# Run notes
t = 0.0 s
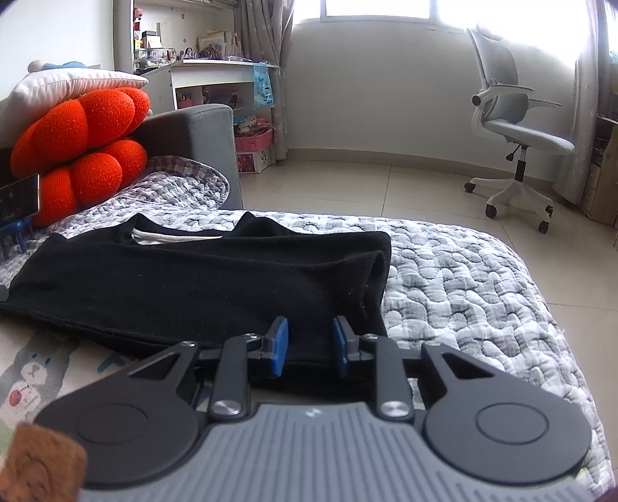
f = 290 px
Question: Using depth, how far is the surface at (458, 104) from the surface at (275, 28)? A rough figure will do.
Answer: 137 cm

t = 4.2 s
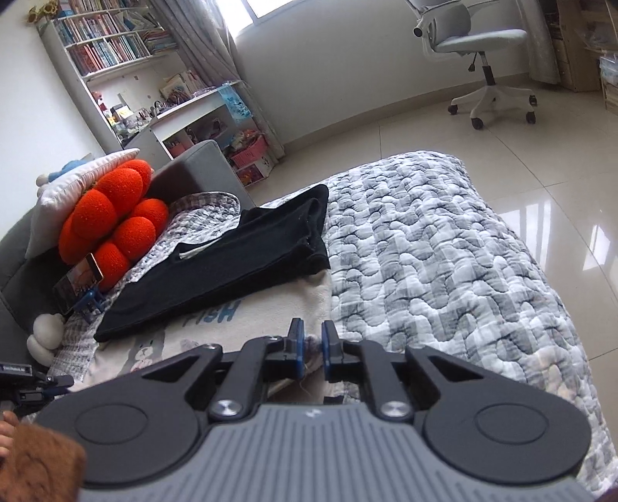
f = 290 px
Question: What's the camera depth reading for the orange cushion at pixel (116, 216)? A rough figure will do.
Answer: 62 cm

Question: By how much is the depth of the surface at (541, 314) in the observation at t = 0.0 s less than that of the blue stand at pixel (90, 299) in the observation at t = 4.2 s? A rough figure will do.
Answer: 35 cm

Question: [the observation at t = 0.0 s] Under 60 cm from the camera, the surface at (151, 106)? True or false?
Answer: false

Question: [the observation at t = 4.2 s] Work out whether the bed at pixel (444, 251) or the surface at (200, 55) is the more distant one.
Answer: the surface at (200, 55)

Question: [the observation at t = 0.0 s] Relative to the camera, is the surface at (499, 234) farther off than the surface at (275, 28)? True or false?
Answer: false

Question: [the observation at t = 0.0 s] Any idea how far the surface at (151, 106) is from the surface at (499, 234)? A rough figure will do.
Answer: 167 cm

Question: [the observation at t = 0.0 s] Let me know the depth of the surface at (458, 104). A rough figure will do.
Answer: 157 cm

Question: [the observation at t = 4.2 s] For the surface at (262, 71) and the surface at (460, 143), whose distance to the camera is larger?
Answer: the surface at (262, 71)

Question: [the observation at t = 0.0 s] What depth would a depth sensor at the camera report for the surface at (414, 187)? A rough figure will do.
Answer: 159 cm

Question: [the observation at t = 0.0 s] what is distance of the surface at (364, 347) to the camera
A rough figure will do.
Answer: 9 cm

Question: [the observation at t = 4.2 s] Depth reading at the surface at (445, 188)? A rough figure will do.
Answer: 28 cm

